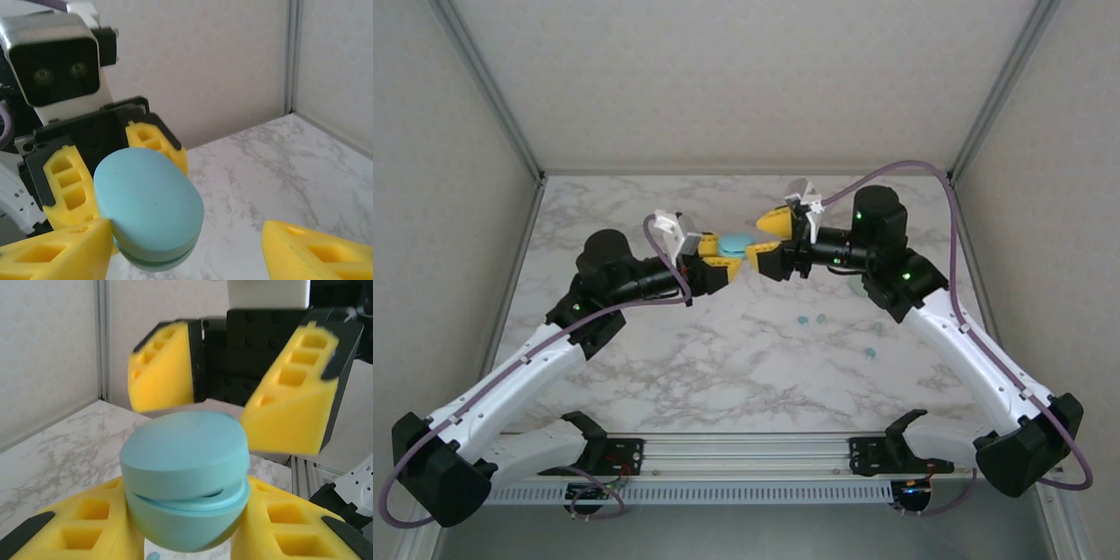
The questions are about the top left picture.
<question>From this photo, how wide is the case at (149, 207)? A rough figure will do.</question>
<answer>I'd say 38 millimetres.</answer>
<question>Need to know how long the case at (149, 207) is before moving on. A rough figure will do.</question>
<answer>It comes to about 60 millimetres.</answer>
